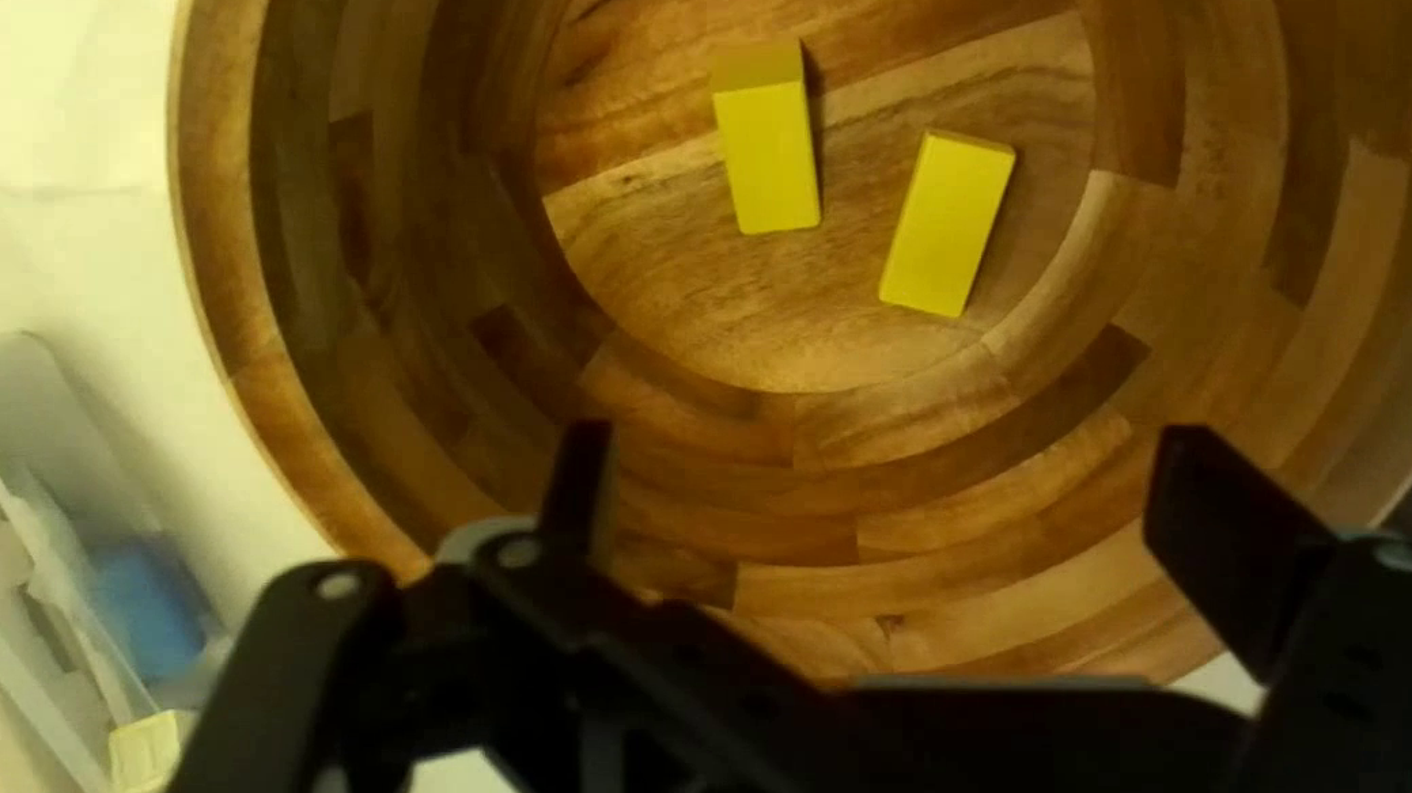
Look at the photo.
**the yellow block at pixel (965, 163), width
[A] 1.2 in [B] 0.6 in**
[A] 1.2 in

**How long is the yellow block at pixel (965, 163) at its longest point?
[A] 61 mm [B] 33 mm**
[A] 61 mm

